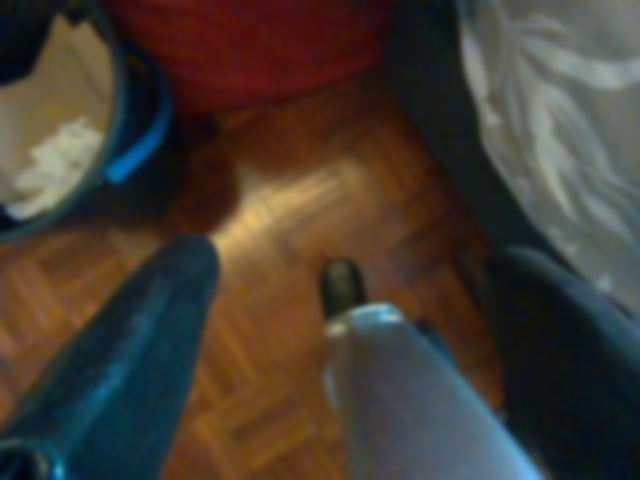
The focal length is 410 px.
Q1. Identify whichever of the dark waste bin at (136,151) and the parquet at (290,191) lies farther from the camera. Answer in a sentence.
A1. The parquet is more distant.

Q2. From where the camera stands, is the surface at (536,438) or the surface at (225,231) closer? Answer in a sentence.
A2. The surface at (536,438) sits closer.

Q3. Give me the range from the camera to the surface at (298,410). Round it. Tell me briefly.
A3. Roughly 64 centimetres from the viewpoint.

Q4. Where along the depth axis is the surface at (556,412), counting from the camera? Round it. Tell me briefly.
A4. Looks like 7 centimetres.

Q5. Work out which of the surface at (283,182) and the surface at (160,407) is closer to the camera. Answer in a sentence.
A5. The surface at (160,407) is nearer.

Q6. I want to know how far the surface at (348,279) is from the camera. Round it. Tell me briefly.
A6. About 62 centimetres.

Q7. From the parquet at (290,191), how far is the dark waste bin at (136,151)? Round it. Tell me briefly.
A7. Around 29 centimetres, point to point.

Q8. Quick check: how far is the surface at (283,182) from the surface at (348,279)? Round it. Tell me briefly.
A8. About 18 centimetres apart.

